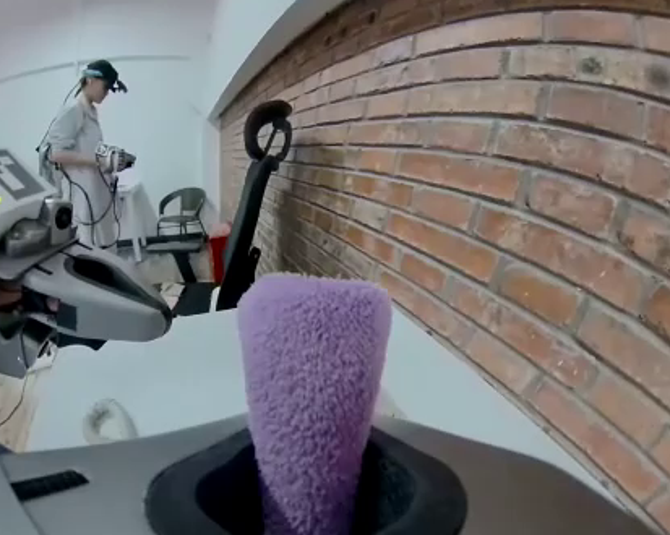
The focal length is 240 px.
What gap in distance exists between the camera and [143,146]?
2155mm

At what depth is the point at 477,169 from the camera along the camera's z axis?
1.088 feet

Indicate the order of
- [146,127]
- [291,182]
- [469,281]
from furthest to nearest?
[146,127] > [291,182] > [469,281]

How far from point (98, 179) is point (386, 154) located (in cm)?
146.1

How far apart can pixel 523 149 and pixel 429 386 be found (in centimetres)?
34.8

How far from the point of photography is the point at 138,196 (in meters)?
2.28

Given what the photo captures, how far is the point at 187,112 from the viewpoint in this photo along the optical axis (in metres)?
2.26

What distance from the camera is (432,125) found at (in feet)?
1.26

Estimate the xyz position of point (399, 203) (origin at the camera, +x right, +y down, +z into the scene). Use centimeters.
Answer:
(12.7, -12.5, 46.9)

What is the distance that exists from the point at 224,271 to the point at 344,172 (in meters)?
0.41

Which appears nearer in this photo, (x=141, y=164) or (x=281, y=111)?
(x=281, y=111)

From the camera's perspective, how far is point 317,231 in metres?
0.76

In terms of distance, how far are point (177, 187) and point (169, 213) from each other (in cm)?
32.1

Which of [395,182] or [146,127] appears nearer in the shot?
[395,182]

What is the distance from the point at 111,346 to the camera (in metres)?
0.27

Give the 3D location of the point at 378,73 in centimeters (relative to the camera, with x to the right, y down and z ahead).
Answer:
(10.2, -42.5, 46.5)

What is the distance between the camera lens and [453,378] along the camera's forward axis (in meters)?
0.34
